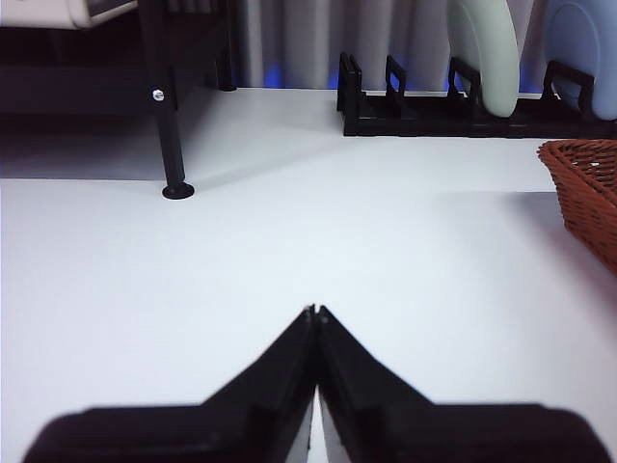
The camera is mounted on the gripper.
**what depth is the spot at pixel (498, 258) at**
35.2 cm.

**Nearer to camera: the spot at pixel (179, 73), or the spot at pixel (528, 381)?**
The spot at pixel (528, 381) is closest.

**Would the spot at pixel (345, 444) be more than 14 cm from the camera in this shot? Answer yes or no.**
No

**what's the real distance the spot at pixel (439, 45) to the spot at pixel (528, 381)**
60.5 cm

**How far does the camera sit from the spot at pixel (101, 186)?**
Depth: 43.3 cm.

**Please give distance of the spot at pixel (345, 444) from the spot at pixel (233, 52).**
About 75.5 cm, straight-line.

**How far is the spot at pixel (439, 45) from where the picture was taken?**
Somewhere near 71.1 cm.

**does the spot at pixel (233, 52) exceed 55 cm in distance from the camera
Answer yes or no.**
Yes

